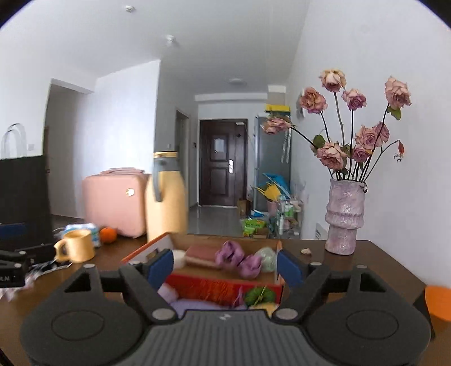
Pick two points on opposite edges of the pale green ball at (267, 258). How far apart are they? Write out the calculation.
True size ≈ 6.8 cm
Opposite edges: (263, 247), (273, 272)
Size in pixels = √((273 - 263)² + (272 - 247)²) = 27 px
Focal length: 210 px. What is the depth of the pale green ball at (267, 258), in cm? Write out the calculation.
Distance = focal length × true size / size in pixels = 210 × 6.8 / 27 = 52.9 cm
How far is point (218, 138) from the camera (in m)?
4.883
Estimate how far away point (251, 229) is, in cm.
289.1
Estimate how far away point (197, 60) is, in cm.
274.3
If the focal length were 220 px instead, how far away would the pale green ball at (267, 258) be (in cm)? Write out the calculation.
Distance = focal length × true size / size in pixels = 220 × 6.8 / 27 = 55.4 cm
